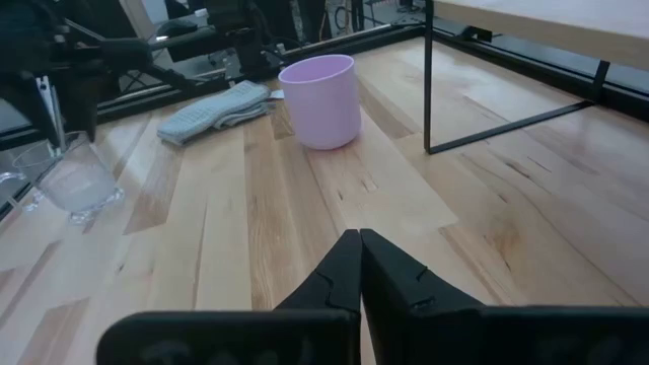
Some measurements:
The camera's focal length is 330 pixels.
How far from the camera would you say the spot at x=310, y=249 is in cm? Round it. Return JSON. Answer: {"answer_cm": 27}
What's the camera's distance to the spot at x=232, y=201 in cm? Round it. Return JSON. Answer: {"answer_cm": 35}
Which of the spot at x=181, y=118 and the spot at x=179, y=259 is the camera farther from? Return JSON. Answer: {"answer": "spot at x=181, y=118"}
